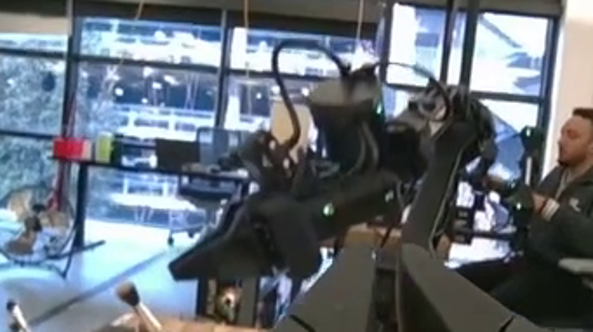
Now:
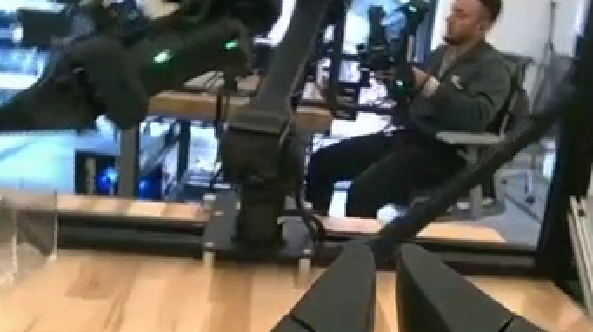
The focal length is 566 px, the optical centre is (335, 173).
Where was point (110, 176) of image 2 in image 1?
[230, 297]
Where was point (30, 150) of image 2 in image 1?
[155, 267]
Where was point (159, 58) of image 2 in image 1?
[326, 210]
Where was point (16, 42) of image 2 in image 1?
[152, 168]
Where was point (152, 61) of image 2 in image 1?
[320, 214]
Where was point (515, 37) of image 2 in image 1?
out of view
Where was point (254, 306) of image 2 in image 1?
out of view
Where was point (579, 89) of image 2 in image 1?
out of view
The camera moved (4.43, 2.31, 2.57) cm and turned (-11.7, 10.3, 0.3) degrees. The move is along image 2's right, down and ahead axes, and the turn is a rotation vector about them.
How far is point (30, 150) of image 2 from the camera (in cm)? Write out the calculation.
Same point in image 1: (155, 267)
Lens distortion: small
With the camera's turn undone = (155, 267) rotated by (11.7, -10.3, -0.3) degrees = (38, 154)
Shift in x = 38 - 30 = 8 px, too small to triangulate
Estimated depth ≈ 372.3 cm
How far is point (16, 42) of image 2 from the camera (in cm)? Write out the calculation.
Same point in image 1: (152, 168)
Lens distortion: small
With the camera's turn undone = (152, 168) rotated by (11.7, -10.3, -0.3) degrees = (24, 46)
Shift in x = 24 - 16 = 8 px, too small to triangulate
Estimated depth ≈ 377.3 cm
